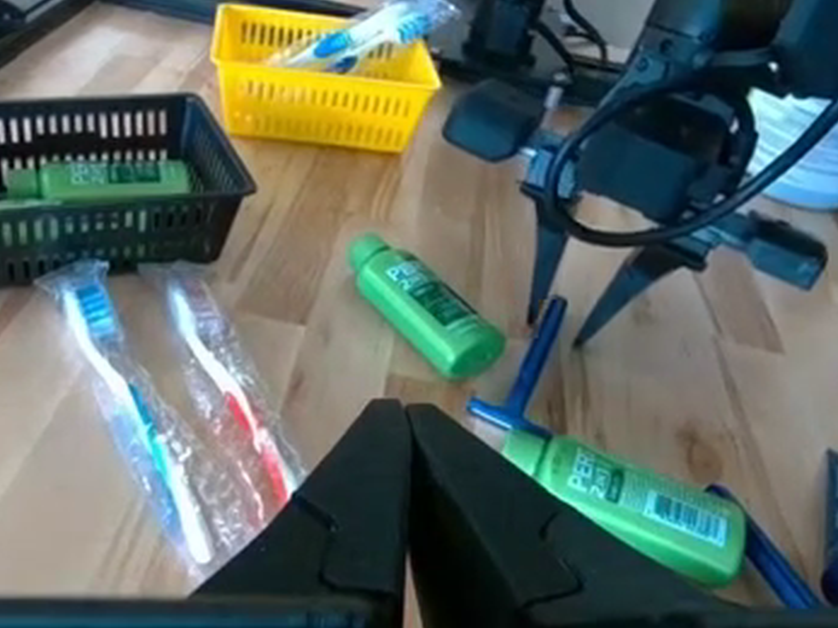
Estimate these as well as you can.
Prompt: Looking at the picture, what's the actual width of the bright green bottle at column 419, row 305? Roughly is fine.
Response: 0.03 meters

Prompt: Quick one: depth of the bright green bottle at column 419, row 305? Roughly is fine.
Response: 0.39 meters

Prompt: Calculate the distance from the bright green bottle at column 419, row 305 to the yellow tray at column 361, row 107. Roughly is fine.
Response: 0.19 meters

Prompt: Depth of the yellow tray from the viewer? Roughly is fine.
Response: 0.53 meters

